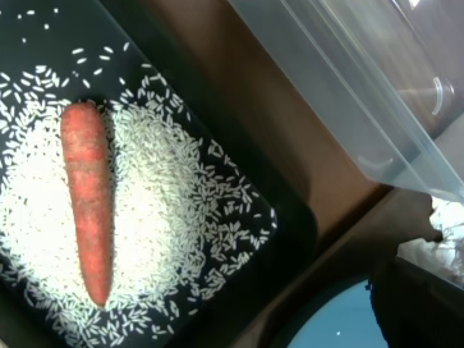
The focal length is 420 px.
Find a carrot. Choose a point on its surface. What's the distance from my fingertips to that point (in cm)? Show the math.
Where the fingertips would meet: pixel (173, 281), depth ≈ 9.5 cm
Carrot: pixel (82, 126), depth ≈ 25.3 cm
Forward = object depth - fingertip depth = 25.3 - 9.5 = 15.8 cm
Right of the fingertips ≈ -5.7 cm
Down from the fingertips ≈ -3.9 cm
Distance = √(forward² + right² + down²) = √(15.8² + (-5.7)² + (-3.9)²) = 17.2 cm
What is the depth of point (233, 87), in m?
0.30
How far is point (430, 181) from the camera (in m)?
0.25
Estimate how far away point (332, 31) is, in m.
0.22
